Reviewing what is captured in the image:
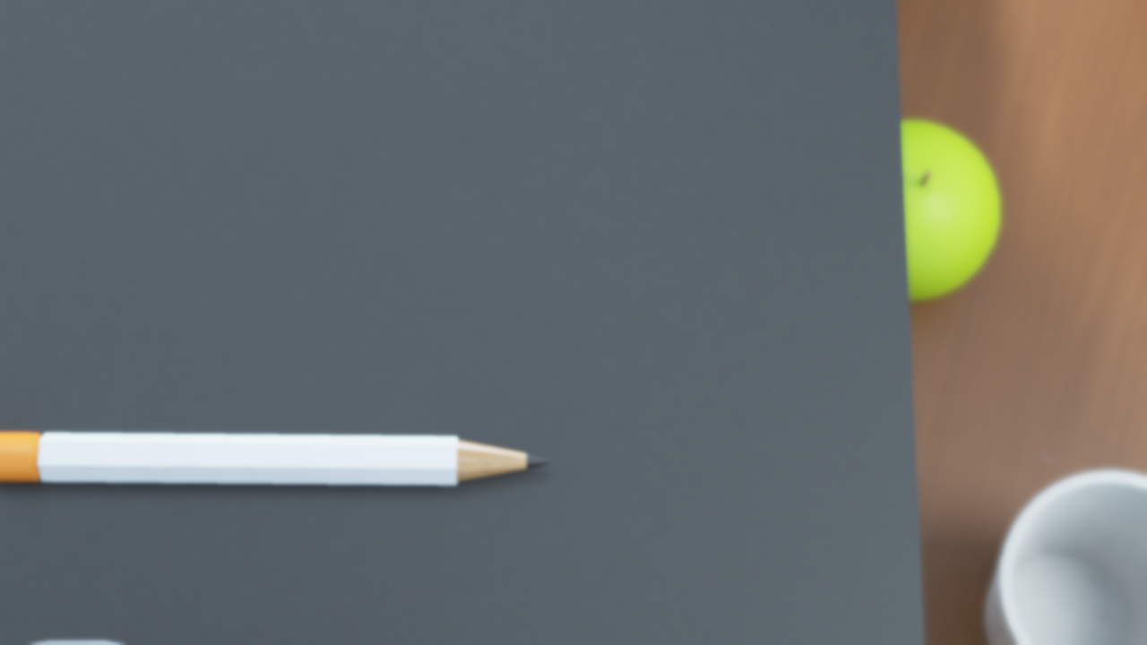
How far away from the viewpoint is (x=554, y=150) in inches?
15.07

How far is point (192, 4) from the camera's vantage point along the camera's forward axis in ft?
1.274

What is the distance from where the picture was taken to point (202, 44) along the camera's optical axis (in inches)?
15.21

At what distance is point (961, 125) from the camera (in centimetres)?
80.6

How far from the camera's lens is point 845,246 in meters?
0.380

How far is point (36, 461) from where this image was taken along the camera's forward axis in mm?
359

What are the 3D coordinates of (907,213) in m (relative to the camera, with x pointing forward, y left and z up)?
(0.738, -0.110, 0.036)

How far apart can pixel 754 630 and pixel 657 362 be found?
0.047m

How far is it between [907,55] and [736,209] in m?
0.449

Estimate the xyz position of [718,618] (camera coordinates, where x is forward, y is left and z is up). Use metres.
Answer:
(0.362, -0.023, -0.048)

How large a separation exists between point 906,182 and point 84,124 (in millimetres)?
407

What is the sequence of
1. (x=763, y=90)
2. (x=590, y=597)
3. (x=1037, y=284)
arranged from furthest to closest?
1. (x=1037, y=284)
2. (x=763, y=90)
3. (x=590, y=597)

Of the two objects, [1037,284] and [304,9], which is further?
[1037,284]

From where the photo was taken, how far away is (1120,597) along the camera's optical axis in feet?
2.483

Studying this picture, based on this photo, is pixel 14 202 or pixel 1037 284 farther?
pixel 1037 284

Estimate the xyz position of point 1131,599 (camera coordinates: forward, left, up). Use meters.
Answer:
(0.749, -0.186, -0.092)

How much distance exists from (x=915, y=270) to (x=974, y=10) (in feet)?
0.412

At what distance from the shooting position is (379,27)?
15.28 inches

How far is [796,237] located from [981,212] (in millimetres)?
380

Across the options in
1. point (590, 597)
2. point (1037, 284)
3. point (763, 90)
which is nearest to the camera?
point (590, 597)

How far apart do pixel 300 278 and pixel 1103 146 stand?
19.42 inches

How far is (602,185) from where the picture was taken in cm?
38.1
